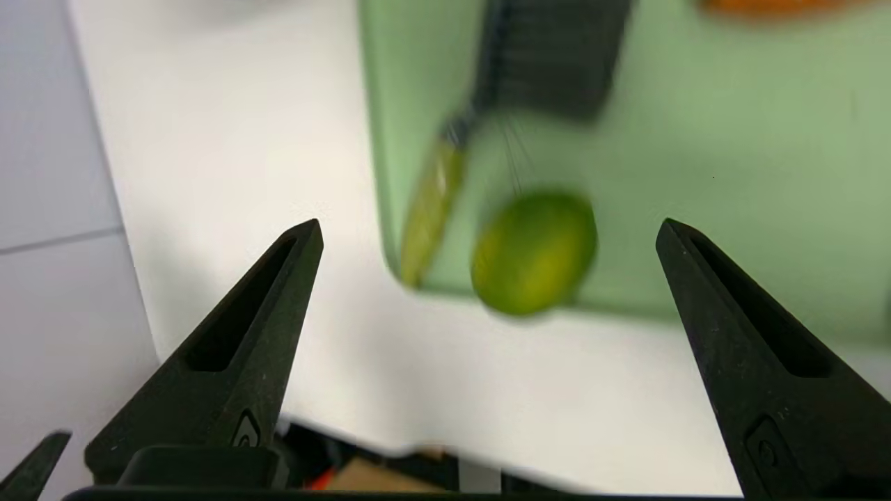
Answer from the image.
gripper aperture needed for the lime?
2.4 inches, roughly.
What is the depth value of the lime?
It's roughly 9.1 inches from the lens.
